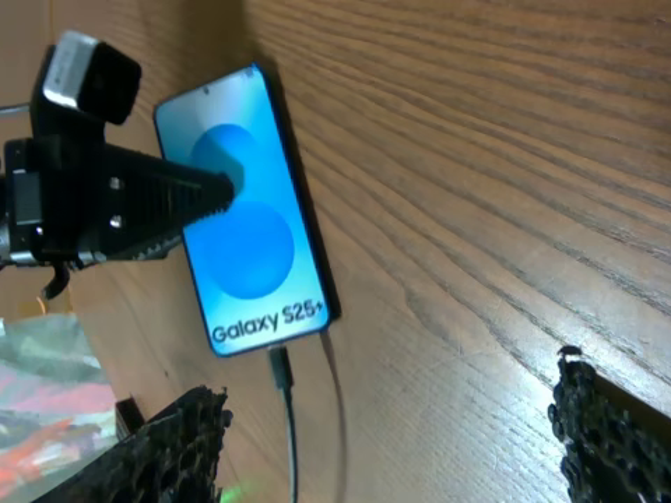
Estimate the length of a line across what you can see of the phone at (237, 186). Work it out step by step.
True span ≈ 15.6 cm
Edge pixels: (210, 83), (278, 341)
Span in the image = √((278 − 210)² + (341 − 83)²) = 267 px
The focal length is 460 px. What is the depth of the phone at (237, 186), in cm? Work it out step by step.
Depth = focal length × true span / span in the image = 460 × 15.6 / 267 = 26.9 cm
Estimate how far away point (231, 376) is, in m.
0.36
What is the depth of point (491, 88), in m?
0.17
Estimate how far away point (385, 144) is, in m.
0.21
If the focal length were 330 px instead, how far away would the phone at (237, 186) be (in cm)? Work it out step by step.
Depth = focal length × true span / span in the image = 330 × 15.6 / 267 = 19.3 cm
